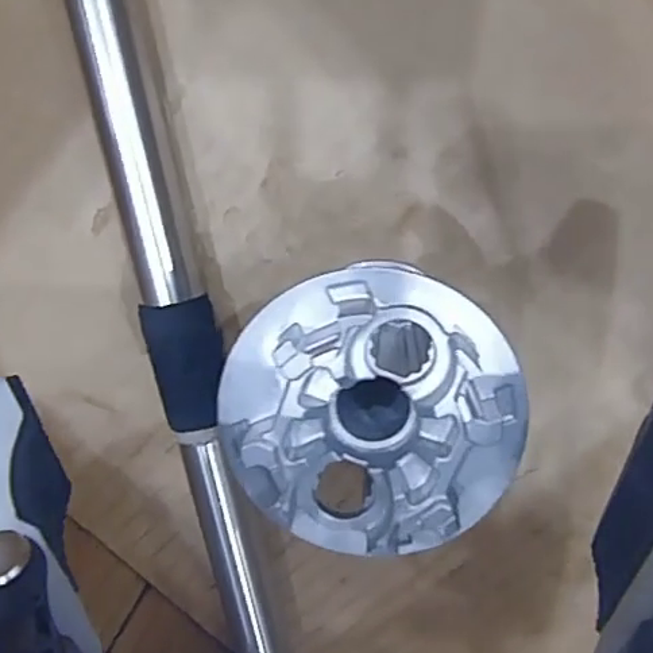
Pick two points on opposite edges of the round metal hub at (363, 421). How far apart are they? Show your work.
Real span: about 6.7 cm
Edge pixels: (270, 515), (477, 308)
Span in the image = sqrt((477 - 270)^2 + (515 - 308)^2) = 293 px
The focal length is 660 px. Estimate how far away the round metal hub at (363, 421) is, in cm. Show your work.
Depth = focal length * real span / span in the image = 660 * 6.7 / 293 = 15.1 cm
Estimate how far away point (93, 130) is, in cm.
16.8
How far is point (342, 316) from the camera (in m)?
0.14
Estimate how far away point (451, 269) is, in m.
0.17
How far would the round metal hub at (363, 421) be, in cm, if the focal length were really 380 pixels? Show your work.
Depth = focal length * real span / span in the image = 380 * 6.7 / 293 = 8.7 cm
